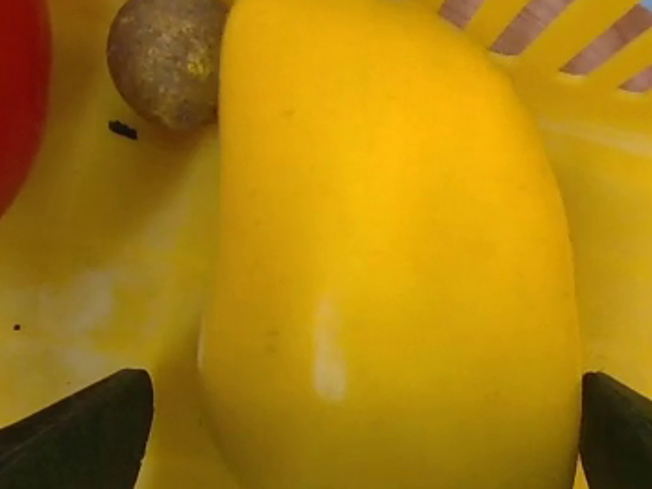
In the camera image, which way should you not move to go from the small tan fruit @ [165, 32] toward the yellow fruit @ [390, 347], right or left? left
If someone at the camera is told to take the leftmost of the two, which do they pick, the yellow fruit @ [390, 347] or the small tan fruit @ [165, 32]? the small tan fruit
